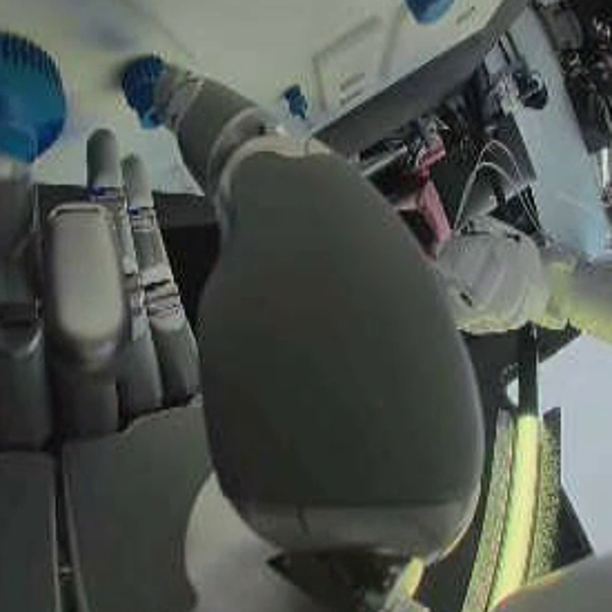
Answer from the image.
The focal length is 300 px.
* **farther item, pixel 303,67 vs pixel 446,105:** pixel 446,105
* **spatial distance pixel 303,67 to pixel 30,47:** 0.163 m
* **pixel 323,70 or pixel 110,119 in front:** pixel 110,119
* **depth of pixel 41,65:** 0.056 m
